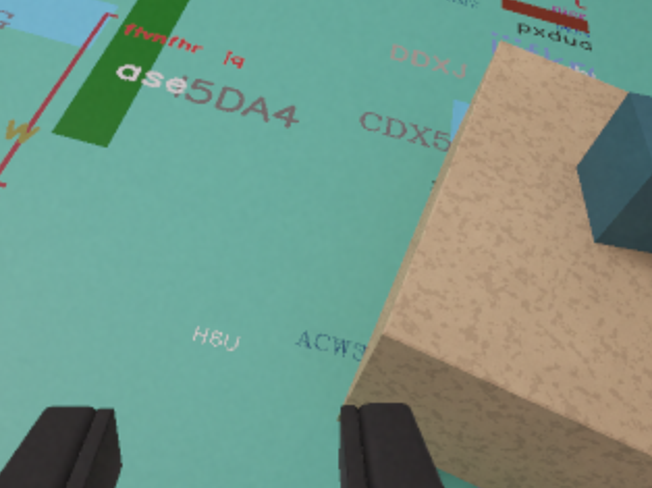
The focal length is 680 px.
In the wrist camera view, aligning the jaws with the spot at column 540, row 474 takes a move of 9.8 cm right and 11.0 cm down.
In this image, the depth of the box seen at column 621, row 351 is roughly 23.7 cm.
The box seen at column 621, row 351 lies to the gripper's right.
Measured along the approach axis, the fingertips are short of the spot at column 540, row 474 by 10.3 cm.
